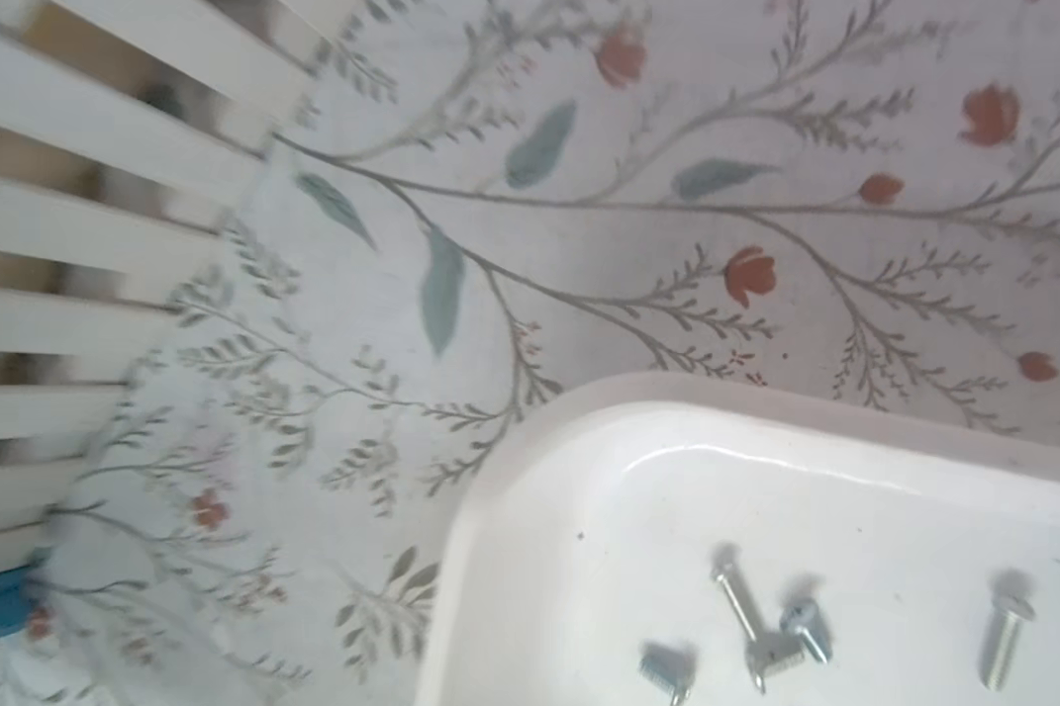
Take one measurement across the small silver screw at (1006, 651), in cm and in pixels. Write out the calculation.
True span ≈ 2.4 cm
Edges: (1001, 688), (1015, 596)
Span in pixels = √((1015 - 1001)² + (688 - 596)²) = 93 px
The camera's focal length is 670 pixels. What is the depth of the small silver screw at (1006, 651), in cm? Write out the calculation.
Depth = focal length · true span / span in pixels = 670 · 2.4 / 93 = 17.3 cm
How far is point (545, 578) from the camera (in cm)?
20.2
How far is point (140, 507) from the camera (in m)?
0.25
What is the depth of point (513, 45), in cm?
21.2
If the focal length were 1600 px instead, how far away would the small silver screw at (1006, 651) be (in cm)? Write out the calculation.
Depth = focal length · true span / span in pixels = 1600 · 2.4 / 93 = 41.3 cm
